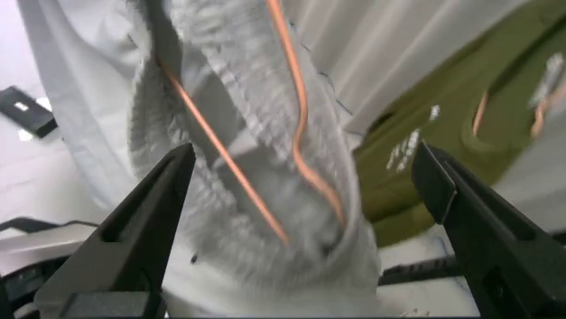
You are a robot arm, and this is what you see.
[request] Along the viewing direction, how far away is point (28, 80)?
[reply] 1.126 meters.
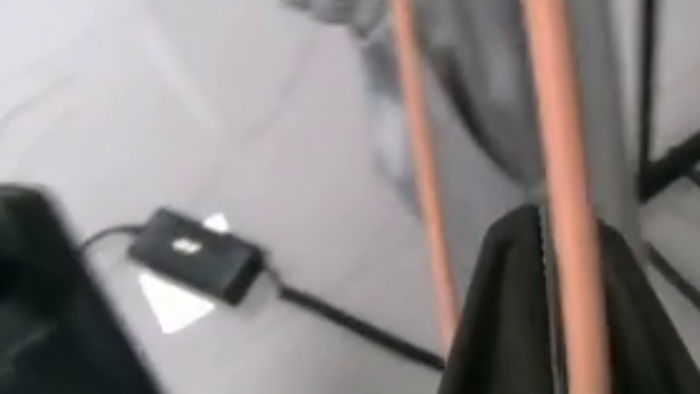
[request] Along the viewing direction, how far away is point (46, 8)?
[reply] 1.866 meters.
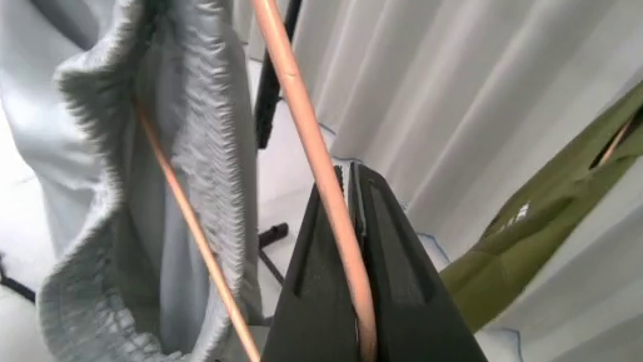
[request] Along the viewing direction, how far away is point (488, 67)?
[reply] 1.145 meters.
